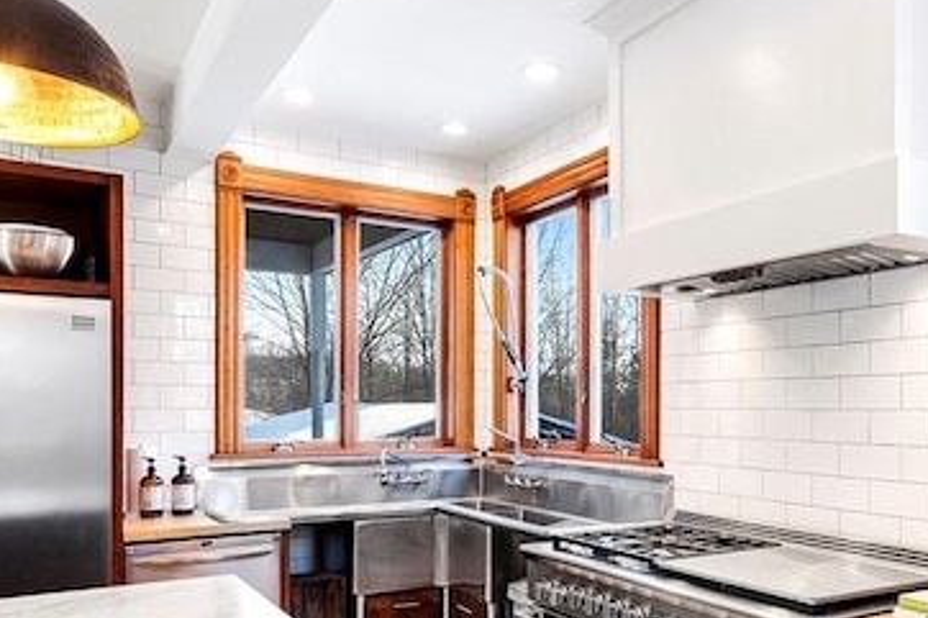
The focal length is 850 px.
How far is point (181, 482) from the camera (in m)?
3.584
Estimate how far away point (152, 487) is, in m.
3.562
